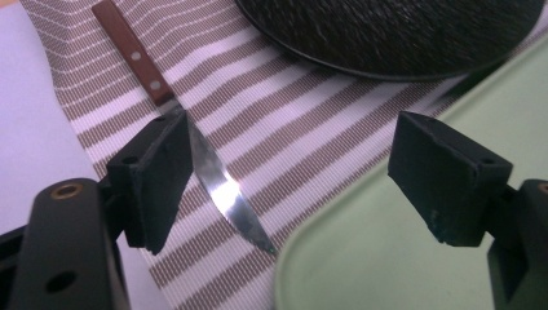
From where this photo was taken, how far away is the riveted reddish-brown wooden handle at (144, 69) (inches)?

6.8 inches

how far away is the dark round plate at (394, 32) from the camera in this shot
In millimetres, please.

174 millimetres

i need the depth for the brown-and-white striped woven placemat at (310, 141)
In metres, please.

0.160 metres

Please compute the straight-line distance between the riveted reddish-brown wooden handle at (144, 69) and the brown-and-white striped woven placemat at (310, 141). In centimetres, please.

11.2 centimetres

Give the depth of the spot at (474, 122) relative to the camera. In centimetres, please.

15.7 centimetres

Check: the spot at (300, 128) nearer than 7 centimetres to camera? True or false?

False

